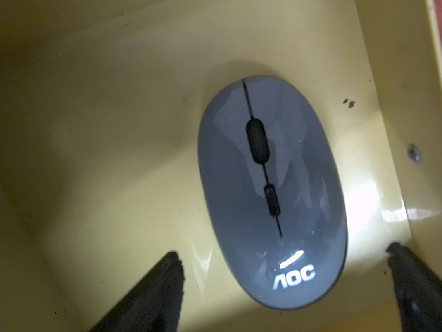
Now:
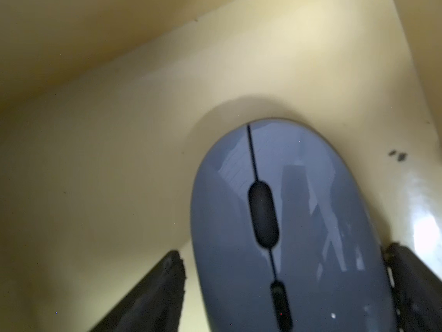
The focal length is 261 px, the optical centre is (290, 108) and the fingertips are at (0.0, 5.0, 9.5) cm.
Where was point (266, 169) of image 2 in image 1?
[261, 109]
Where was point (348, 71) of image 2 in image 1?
[318, 40]
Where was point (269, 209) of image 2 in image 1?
[262, 137]
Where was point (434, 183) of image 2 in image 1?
[371, 123]
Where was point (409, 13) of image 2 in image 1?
[361, 2]
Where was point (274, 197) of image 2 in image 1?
[267, 128]
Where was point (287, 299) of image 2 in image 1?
[277, 196]
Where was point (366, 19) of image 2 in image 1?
[333, 3]
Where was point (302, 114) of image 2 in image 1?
[284, 73]
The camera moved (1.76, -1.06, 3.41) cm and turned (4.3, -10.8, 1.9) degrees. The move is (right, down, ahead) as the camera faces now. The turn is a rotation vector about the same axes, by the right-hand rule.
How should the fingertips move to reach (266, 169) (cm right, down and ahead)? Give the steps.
Match in image 1: (261, 109)
Lens distortion: small
Corrected for the turn = (261, 109) rotated by (-4.3, 10.8, -1.9) degrees = (311, 129)
Parallax in x = 311 - 266 = 45 px
Pixels from centre = 311 - 290 = 21 px
Depth = (focal length × move right - pixels from centre × move ahead) / parallax = (261 × 1.76 - 21 × 3.41) / 45 = (459.36 - 71.61) / 45 = 387.75 / 45 = 8.6 cm
Right of the camera = (x - centre x) × depth / focal length = (266 - 290) × 8.6 / 261 = -0.8 cm
Down from the camera = (y - centre y) × depth / focal length = (169 - 108) × 8.6 / 261 = 2.0 cm
From the fingertips = (right, down, depth) - fingertips = (-0.8, 2.0, 8.6) - (0.0, 5.0, 9.5) = (-0.8, -3.0, -0.9) cm
Is that point where the fingertips would close? no
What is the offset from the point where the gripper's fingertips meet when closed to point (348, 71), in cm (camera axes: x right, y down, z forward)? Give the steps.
Match in image 1: (318, 40)
Lens distortion: small
Corrected for the turn = (318, 40) rotated by (-4.3, 10.8, -1.9) degrees = (366, 57)
Parallax in x = 366 - 348 = 18 px
Pixels from centre = 366 - 290 = 76 px
Depth = (focal length × move right - pixels from centre × move ahead) / parallax = (261 × 1.76 - 76 × 3.41) / 18 = (459.36 - 259.16) / 18 = 200.2 / 18 = 11.1 cm
Right of the camera = (x - centre x) × depth / focal length = (348 - 290) × 11.1 / 261 = 2.5 cm
Down from the camera = (y - centre y) × depth / focal length = (71 - 108) × 11.1 / 261 = -1.6 cm
From the fingertips = (right, down, depth) - fingertips = (2.5, -1.6, 11.1) - (0.0, 5.0, 9.5) = (2.5, -6.6, 1.6) cm
Is that point where the fingertips would close? no
